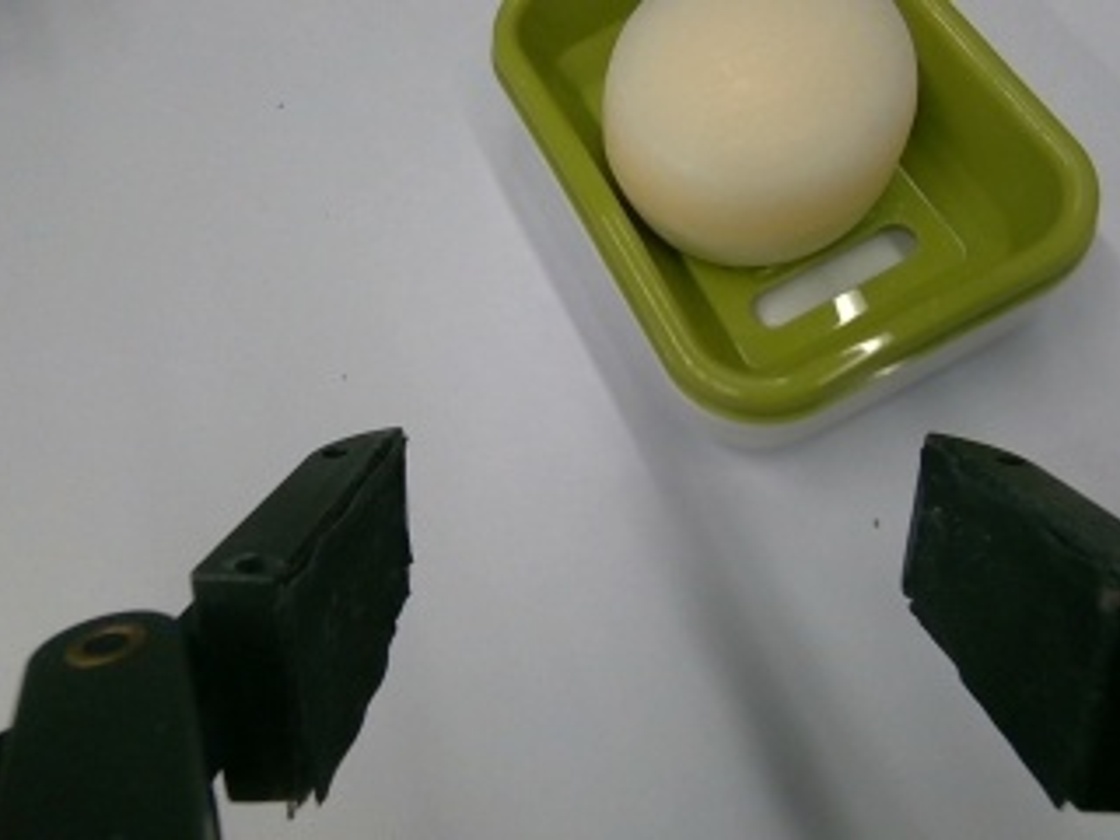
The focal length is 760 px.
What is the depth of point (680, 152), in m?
0.154
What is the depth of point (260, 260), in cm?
21.9
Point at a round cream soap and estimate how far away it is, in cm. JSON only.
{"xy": [757, 117], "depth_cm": 15.0}
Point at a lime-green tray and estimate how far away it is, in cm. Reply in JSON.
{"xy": [995, 190], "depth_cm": 16.6}
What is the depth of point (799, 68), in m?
0.151
